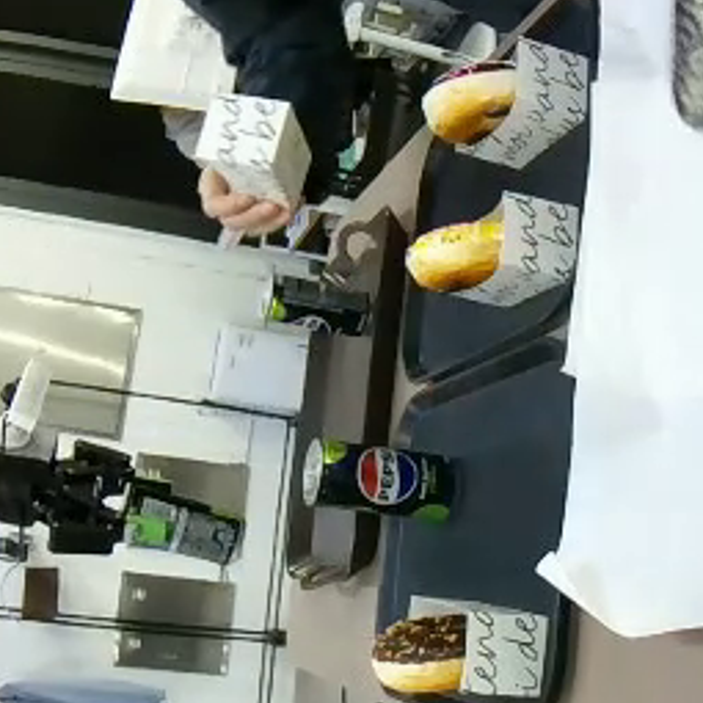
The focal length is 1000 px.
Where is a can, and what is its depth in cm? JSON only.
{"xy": [379, 481], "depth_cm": 75.6}
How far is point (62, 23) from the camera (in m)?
3.451
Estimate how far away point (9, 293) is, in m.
3.369
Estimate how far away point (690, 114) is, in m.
0.482
